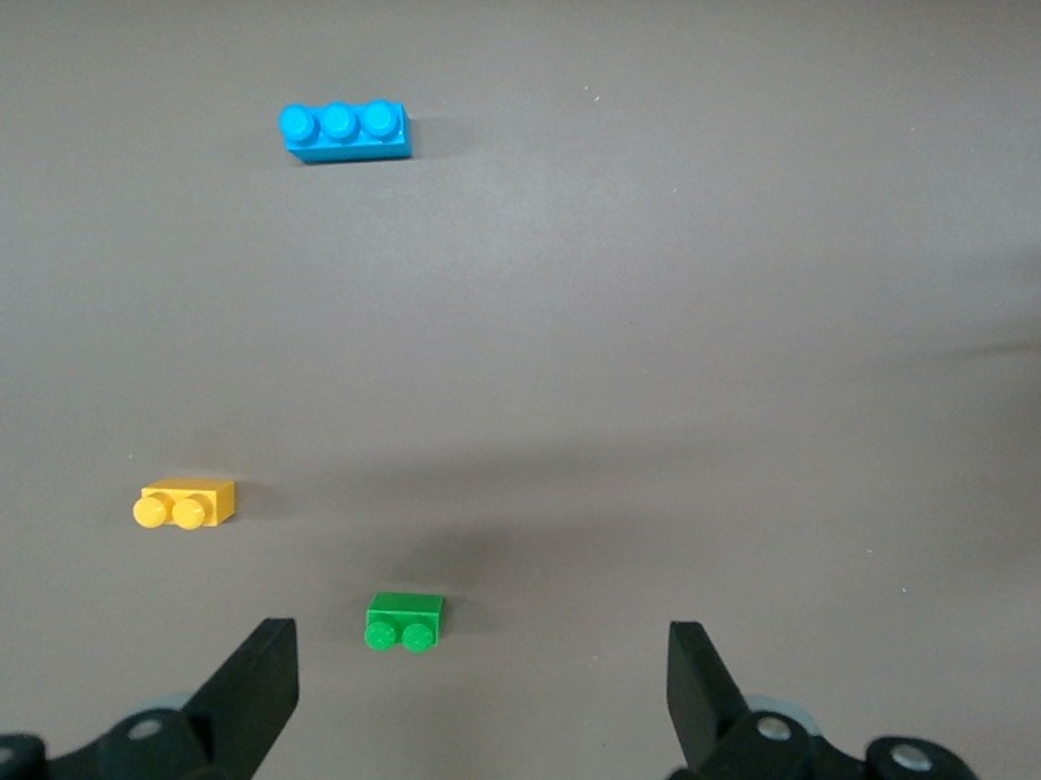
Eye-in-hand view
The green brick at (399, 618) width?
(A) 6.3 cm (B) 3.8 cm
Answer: A
